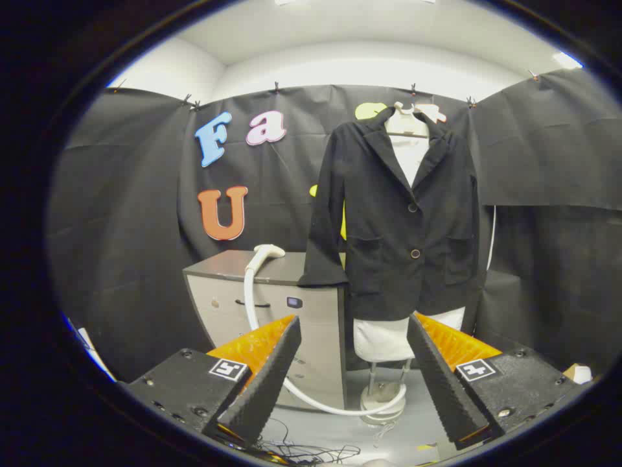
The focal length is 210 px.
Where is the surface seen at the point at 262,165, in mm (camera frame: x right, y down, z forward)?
(-249, -371, 953)

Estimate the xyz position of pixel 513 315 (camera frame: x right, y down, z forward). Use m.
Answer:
(0.974, 0.491, 0.578)

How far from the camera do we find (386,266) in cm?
47.7

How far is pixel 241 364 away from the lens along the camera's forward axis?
7.1 cm

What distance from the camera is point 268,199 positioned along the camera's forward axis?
976mm

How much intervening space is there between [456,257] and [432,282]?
100mm

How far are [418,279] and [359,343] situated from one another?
268mm

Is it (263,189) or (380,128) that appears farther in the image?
(263,189)

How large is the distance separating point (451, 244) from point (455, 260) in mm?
52

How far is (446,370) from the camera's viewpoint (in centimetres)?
5.6

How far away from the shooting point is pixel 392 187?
47.2cm

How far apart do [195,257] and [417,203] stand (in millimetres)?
1123

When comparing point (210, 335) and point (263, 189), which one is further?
point (263, 189)

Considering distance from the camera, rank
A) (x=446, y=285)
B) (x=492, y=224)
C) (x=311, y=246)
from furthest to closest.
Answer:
(x=492, y=224) → (x=311, y=246) → (x=446, y=285)

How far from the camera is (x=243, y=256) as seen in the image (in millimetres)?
778

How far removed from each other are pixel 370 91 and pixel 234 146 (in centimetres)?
79.9

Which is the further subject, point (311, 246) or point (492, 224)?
point (492, 224)

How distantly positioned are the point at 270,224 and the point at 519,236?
1225 millimetres

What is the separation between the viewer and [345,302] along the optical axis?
1.831 feet

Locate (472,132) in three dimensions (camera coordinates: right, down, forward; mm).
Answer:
(885, -702, 798)

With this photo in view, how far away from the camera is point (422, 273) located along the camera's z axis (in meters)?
0.457

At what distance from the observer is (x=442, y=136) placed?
1.477 feet

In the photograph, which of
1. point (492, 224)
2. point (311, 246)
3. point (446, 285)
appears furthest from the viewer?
point (492, 224)
